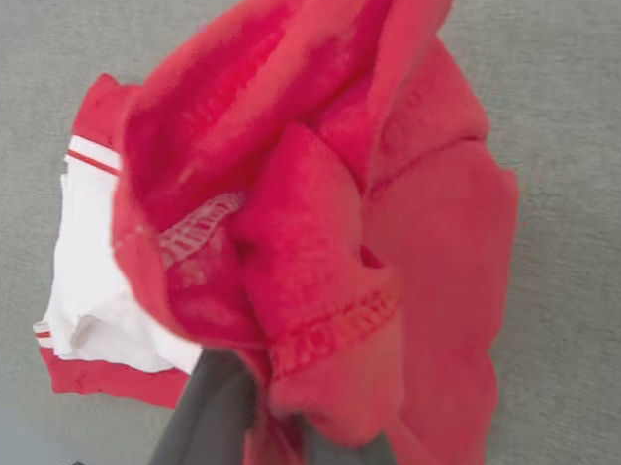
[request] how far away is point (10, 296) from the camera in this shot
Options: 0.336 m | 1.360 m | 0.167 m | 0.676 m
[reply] 0.336 m
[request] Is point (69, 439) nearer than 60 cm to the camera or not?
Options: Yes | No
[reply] Yes
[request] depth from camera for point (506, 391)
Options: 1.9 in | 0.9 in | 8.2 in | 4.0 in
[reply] 8.2 in
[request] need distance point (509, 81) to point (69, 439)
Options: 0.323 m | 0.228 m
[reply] 0.323 m
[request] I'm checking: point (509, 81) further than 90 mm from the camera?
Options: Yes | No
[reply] Yes
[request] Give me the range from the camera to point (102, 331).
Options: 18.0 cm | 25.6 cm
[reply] 25.6 cm
